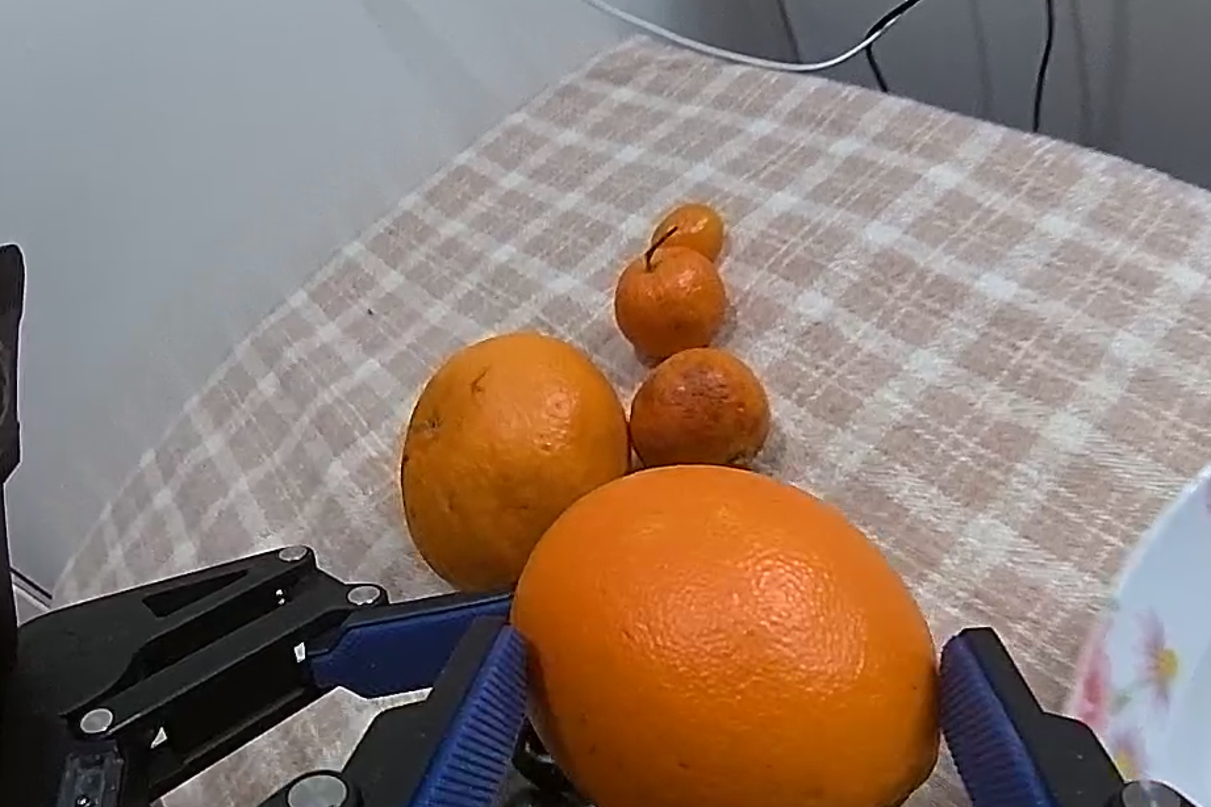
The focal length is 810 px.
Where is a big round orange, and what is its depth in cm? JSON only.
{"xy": [730, 655], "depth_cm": 10.5}
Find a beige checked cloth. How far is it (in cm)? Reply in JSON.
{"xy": [999, 339], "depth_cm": 23.5}
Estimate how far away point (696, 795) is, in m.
0.103
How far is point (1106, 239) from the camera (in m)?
0.247
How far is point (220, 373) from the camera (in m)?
0.361
